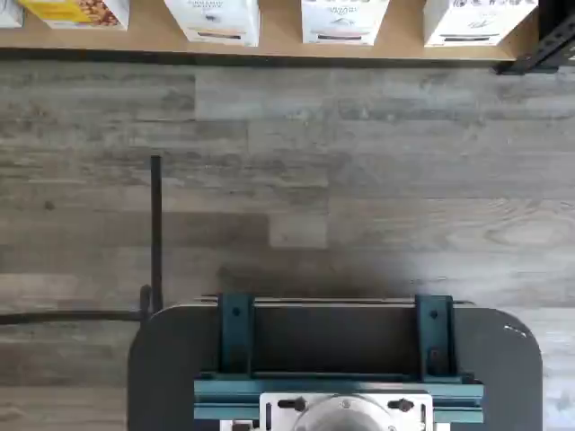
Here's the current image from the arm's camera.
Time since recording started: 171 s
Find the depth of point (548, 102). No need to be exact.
Roughly 989 mm

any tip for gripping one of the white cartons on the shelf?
grip the sides gently, don't crush it

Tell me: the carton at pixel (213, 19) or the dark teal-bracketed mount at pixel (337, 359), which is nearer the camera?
The dark teal-bracketed mount

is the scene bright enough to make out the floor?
yes, clearly lit

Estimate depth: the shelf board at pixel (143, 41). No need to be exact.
Roughly 929 mm

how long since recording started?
171 s

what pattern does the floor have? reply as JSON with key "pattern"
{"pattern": "wood grain planks"}

